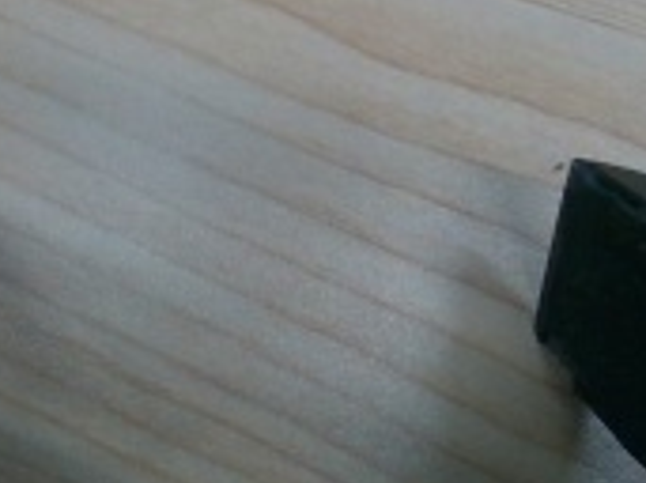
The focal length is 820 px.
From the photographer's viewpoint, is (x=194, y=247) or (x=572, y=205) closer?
(x=572, y=205)

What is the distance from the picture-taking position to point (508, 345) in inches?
5.50

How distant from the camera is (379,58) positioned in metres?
0.152

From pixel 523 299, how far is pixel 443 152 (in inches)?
1.07

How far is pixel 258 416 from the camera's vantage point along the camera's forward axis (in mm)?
129

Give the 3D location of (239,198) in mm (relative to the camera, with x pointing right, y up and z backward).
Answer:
(-14, 7, -139)

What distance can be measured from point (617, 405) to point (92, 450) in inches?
2.80

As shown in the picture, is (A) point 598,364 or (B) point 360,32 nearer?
(A) point 598,364

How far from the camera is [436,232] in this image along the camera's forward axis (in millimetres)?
143

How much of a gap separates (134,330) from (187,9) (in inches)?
2.38

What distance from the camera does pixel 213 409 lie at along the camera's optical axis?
12.8cm

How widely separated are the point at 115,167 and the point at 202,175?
15 millimetres

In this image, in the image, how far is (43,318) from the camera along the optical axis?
0.127m

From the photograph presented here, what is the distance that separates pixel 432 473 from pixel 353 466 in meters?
0.012

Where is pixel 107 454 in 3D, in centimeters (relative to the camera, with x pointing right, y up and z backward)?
(-3.3, -3.2, -12.4)

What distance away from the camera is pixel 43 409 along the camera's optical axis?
0.123 metres

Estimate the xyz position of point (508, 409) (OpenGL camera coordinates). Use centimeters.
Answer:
(2.7, -2.5, -13.7)

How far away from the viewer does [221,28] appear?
0.148m

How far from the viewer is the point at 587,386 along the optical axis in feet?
0.340

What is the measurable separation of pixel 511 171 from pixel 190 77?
5.7cm
